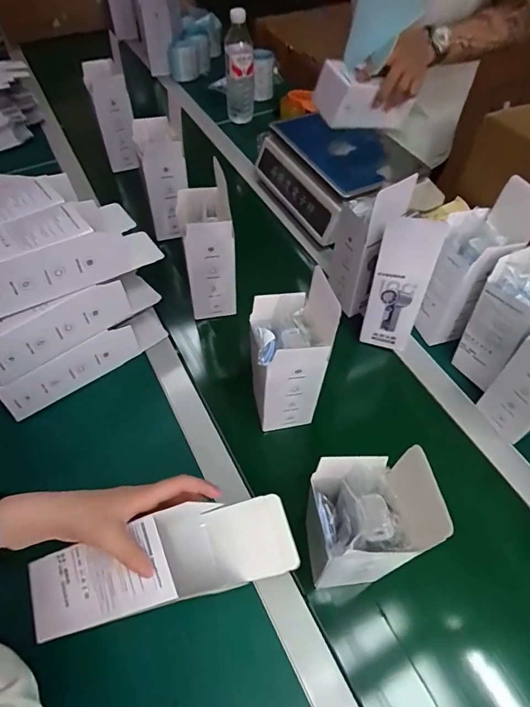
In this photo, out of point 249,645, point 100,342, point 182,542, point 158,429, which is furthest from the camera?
point 158,429

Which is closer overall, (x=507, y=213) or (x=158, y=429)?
(x=507, y=213)

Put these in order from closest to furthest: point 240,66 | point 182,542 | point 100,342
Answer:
point 182,542
point 100,342
point 240,66

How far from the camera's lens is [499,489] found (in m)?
0.638

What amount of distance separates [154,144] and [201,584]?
64.5 centimetres

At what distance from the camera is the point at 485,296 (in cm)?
56.9

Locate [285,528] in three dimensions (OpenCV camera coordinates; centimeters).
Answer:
(1.9, 16.1, 39.9)

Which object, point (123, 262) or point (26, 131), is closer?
point (123, 262)

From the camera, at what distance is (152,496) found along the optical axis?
38.1 cm

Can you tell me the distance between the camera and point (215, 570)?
1.355 feet

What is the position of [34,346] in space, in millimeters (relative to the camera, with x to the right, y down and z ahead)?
(-293, -9, 551)

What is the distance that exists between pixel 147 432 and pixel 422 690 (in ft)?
4.072

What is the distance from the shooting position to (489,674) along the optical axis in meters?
0.953

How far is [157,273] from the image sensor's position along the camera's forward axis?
0.883m

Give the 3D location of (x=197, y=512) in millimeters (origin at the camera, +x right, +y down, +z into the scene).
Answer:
(-67, 157, 428)

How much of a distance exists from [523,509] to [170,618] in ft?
1.609

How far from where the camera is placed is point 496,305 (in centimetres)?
56.1

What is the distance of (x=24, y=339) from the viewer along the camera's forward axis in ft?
1.766

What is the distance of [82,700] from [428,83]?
3.547 feet

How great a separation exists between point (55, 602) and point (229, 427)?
1.699ft

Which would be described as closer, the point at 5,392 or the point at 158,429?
the point at 5,392

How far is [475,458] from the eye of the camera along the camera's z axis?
2.217 feet

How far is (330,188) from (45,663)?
0.852 meters
